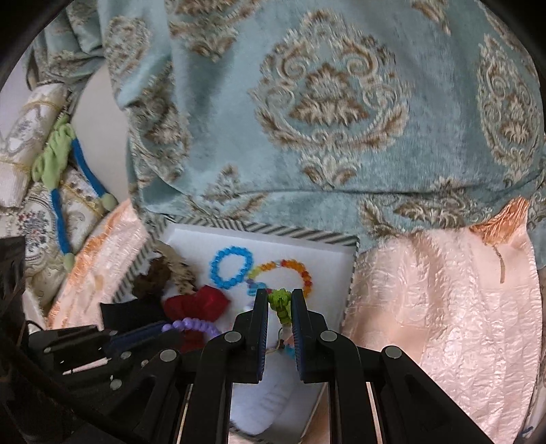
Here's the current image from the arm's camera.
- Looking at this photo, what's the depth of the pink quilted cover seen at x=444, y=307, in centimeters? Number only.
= 15.3
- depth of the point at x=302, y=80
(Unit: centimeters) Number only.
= 21.3
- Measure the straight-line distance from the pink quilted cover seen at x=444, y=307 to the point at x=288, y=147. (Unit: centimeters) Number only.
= 27.3
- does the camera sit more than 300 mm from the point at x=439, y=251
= No
